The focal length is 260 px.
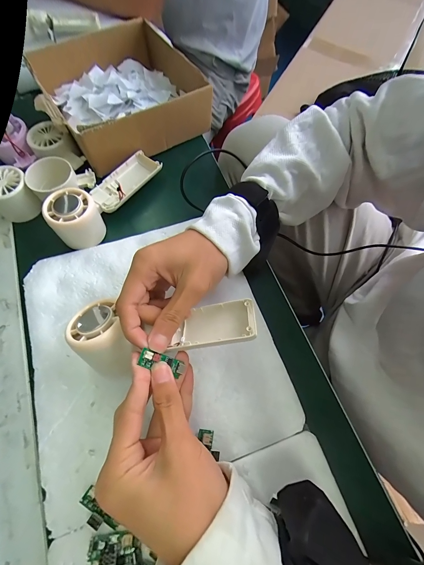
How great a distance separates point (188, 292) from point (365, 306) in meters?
0.287

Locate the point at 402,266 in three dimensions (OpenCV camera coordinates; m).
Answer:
(0.256, -0.021, 0.354)

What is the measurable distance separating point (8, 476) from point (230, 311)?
25.9 centimetres

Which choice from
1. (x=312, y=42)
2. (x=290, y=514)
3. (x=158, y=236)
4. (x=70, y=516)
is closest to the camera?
(x=290, y=514)

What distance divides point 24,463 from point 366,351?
408 mm

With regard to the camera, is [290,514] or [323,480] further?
[323,480]

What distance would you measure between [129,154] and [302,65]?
483 mm

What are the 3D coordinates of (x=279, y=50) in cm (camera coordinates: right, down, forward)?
(31.3, -107.3, 121.3)

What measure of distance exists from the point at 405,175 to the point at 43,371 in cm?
40.8

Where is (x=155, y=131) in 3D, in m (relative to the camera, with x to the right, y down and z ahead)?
(-0.080, -0.215, 0.374)

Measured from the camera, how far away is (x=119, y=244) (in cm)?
33.2

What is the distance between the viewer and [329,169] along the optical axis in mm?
277

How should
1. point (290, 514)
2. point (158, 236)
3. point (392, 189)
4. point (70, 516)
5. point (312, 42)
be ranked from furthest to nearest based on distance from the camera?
point (312, 42) → point (158, 236) → point (392, 189) → point (70, 516) → point (290, 514)

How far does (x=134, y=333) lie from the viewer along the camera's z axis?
212mm

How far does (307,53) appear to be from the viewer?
538 mm

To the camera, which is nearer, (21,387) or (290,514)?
(290,514)

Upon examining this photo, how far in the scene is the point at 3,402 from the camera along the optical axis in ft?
0.882

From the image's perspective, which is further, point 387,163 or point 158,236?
point 158,236

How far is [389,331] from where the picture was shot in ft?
0.974

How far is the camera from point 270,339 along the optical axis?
29.4cm

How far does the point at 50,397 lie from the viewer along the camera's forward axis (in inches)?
10.44

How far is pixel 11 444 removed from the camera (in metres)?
0.254

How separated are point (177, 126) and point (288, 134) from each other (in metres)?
0.182
